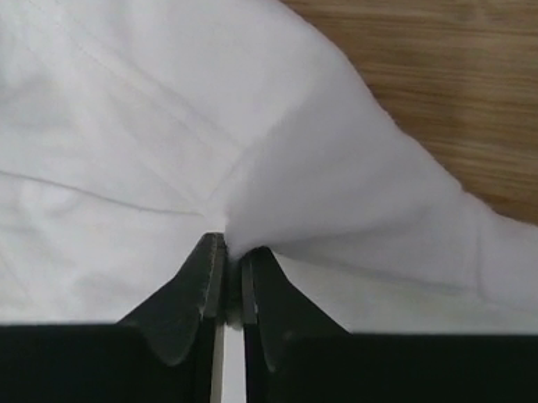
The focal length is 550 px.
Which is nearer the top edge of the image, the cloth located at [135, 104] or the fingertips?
The cloth located at [135, 104].
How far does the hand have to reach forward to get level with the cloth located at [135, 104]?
4.9 centimetres.
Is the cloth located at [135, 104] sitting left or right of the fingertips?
Left.
